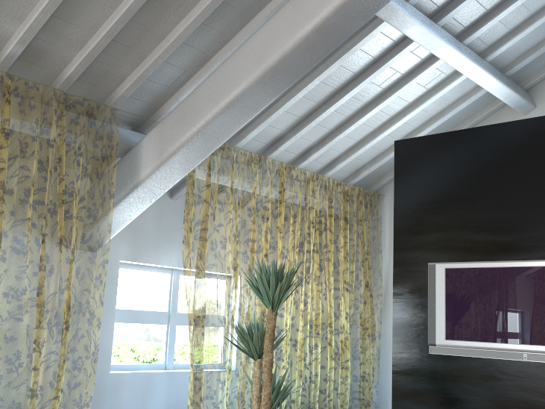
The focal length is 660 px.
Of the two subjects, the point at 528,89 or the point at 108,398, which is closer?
the point at 108,398

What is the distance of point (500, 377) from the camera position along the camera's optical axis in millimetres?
4411

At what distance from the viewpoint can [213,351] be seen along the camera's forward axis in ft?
36.6

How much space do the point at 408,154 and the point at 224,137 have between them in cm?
150

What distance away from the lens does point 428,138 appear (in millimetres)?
5047

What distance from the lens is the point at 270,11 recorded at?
172 inches

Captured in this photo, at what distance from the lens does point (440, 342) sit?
15.3 ft

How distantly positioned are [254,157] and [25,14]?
7.91m

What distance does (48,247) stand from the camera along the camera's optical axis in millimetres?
9220

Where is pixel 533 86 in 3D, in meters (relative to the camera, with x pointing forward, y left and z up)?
(6.32, -2.46, 1.12)

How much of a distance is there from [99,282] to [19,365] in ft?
5.16

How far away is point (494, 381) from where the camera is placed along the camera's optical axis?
4431mm

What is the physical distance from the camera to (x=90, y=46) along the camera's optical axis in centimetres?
415

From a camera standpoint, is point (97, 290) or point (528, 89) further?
point (97, 290)

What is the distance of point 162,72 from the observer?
463 centimetres

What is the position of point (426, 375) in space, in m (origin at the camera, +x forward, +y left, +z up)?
(4.75, -1.09, -1.21)

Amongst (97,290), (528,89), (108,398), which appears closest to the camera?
(108,398)

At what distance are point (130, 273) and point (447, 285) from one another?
2741 mm

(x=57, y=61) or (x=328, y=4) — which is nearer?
(x=328, y=4)

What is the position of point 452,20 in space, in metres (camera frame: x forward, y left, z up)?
(5.15, -1.39, 1.42)

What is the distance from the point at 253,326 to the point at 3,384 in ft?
19.7

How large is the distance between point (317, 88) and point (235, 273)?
37.7 ft

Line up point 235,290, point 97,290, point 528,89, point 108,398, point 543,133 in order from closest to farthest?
point 543,133, point 108,398, point 528,89, point 97,290, point 235,290
